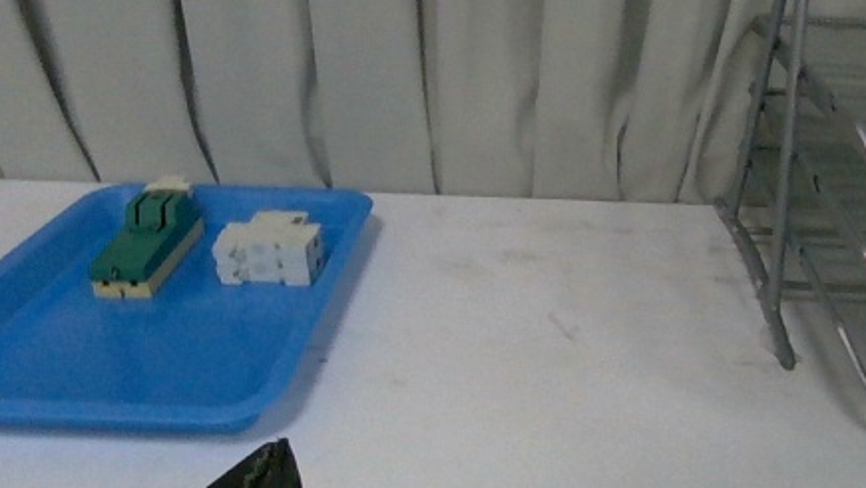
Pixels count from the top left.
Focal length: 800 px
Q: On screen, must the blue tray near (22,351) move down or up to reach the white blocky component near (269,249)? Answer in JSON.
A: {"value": "up"}
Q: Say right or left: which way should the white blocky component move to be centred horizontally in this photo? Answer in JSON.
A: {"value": "right"}
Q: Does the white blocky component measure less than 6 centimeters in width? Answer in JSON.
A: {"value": false}
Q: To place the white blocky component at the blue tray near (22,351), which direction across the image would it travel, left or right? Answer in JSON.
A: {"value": "left"}
